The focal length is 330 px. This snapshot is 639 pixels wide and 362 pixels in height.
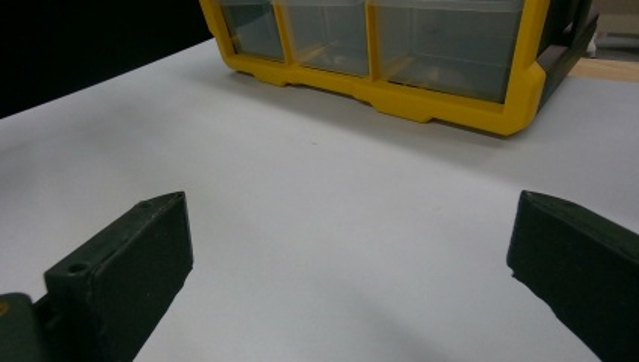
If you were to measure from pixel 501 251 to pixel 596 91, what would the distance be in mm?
206

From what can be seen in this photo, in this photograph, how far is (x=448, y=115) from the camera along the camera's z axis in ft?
0.843

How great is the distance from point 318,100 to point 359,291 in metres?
0.233

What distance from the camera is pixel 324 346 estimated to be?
15.0cm

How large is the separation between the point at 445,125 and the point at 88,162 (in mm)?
349

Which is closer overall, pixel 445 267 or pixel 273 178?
pixel 445 267

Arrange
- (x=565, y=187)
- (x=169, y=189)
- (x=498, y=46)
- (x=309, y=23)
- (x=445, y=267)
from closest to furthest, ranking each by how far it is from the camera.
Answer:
(x=445, y=267) < (x=565, y=187) < (x=498, y=46) < (x=169, y=189) < (x=309, y=23)

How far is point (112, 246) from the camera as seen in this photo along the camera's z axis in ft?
0.212

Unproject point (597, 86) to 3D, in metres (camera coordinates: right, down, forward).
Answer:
(0.241, -0.081, 0.281)

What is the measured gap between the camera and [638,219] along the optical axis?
17.3 cm

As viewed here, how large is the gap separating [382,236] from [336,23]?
0.692ft

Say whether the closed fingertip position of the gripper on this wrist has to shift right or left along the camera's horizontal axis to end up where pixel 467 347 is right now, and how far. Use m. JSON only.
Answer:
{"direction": "right", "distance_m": 0.055}

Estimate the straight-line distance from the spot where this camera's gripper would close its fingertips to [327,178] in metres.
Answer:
0.133

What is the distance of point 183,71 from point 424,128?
416mm

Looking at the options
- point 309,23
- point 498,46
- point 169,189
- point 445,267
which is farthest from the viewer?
point 309,23

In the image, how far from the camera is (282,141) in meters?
0.299

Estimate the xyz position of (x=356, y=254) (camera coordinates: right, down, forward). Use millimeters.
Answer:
(21, 42, 187)

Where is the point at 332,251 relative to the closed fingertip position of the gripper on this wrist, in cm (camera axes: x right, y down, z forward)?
(-0.1, 3.5, 8.0)

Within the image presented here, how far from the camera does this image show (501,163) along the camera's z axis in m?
0.225

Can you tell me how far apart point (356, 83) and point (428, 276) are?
0.202m

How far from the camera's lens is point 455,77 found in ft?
0.832

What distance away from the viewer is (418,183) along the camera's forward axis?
8.84 inches

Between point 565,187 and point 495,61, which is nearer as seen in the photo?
point 565,187

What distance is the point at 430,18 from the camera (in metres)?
0.242

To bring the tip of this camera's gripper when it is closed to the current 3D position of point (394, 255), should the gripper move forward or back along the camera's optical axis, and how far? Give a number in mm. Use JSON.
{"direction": "forward", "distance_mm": 70}

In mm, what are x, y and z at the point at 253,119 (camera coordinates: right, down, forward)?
(-68, -63, 342)

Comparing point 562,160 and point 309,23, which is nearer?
point 562,160
